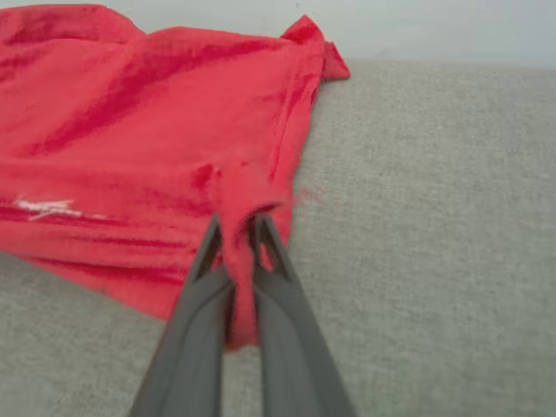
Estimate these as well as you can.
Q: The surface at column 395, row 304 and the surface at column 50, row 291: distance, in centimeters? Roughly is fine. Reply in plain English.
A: The estimated distance from the surface at column 50, row 291 to the surface at column 395, row 304 is 13 cm.
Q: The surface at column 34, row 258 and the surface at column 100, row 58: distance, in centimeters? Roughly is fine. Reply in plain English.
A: The estimated distance from the surface at column 100, row 58 to the surface at column 34, row 258 is 14 cm.
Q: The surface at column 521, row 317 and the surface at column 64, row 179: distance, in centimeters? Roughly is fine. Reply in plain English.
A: The estimated distance from the surface at column 64, row 179 to the surface at column 521, row 317 is 19 cm.
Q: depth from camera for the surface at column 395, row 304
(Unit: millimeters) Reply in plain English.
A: The surface at column 395, row 304 sits 153 mm from the camera.
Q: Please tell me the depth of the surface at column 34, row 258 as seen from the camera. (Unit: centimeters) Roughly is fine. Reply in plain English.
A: The surface at column 34, row 258 appears at a camera distance of 16 cm.
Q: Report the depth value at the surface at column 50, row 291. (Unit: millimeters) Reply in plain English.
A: The surface at column 50, row 291 appears at a camera distance of 154 mm.
